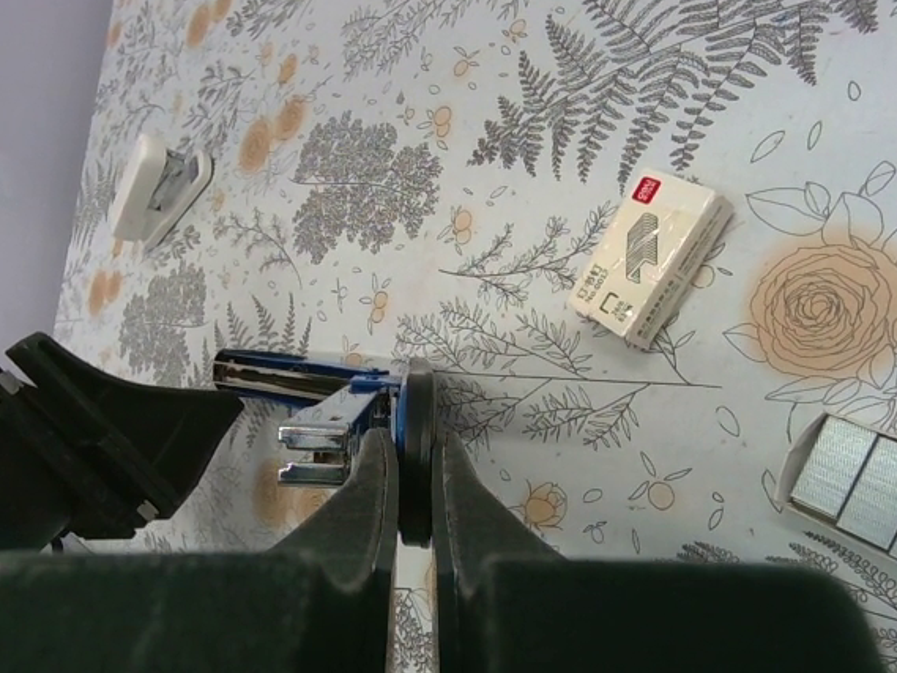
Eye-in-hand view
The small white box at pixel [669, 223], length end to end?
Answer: around 5.3 cm
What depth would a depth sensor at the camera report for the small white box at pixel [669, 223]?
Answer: around 20.0 cm
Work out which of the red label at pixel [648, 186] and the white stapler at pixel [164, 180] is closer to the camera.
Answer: the red label
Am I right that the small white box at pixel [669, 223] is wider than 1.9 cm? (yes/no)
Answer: yes
